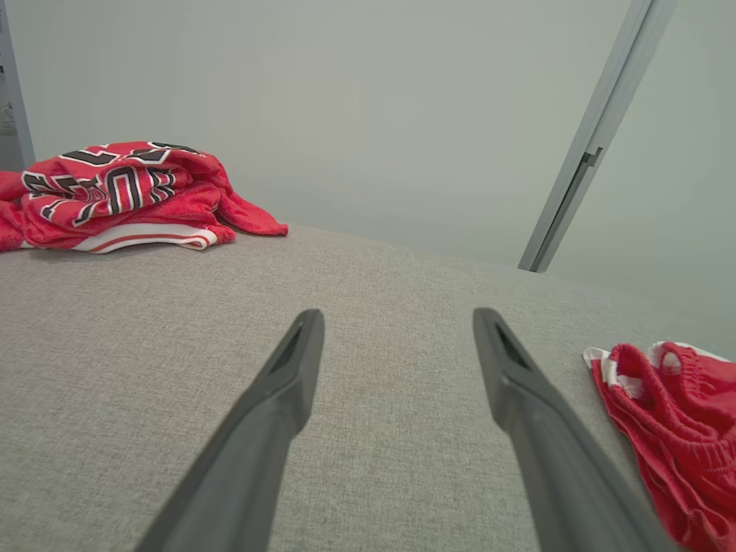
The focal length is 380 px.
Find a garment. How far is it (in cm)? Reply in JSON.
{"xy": [112, 196], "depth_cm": 27.6}
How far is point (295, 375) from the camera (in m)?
0.080
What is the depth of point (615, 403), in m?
0.246
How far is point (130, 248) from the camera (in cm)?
31.4
